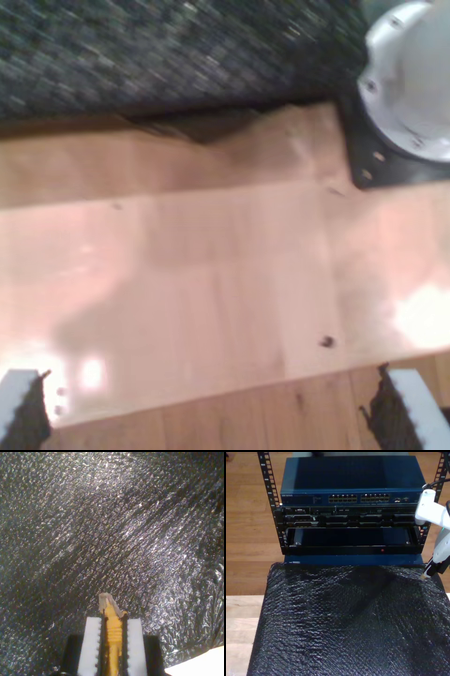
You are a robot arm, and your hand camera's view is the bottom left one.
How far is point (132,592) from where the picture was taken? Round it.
33 cm.
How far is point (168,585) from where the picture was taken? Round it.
33 cm.
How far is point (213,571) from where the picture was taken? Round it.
32 cm.
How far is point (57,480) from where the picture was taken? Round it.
32 cm.
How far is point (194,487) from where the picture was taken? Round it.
32 cm.
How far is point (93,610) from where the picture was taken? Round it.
33 cm.
